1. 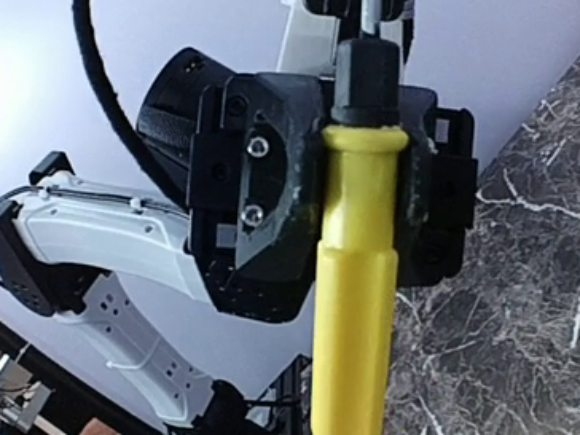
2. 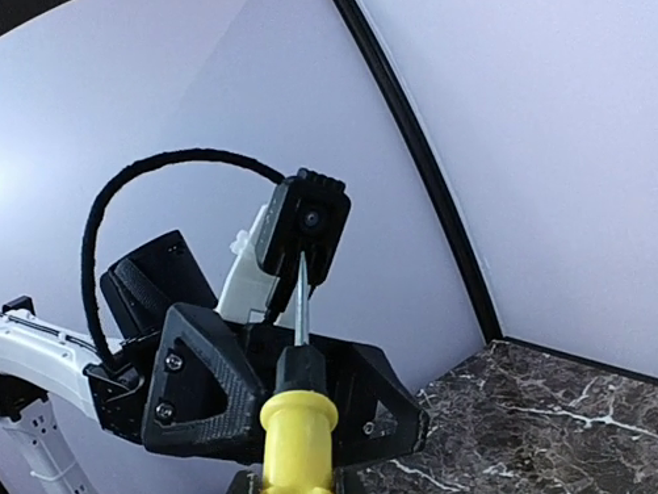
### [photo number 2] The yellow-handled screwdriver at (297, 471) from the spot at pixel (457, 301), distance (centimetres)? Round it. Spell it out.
Eighty-four centimetres.

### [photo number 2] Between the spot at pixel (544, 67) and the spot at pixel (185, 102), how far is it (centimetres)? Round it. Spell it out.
Fifty-six centimetres.

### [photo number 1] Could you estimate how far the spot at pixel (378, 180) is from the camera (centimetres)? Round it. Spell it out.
Eleven centimetres.

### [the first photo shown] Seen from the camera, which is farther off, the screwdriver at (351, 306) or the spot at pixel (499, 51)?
The spot at pixel (499, 51).

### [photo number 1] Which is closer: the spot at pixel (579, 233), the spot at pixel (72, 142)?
The spot at pixel (579, 233).

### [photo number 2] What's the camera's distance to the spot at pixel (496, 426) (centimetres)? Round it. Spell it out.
Fifty-nine centimetres.

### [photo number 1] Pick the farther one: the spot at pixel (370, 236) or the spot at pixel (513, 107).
The spot at pixel (513, 107).

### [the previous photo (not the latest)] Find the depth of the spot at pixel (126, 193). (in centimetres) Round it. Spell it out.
Thirty-eight centimetres.

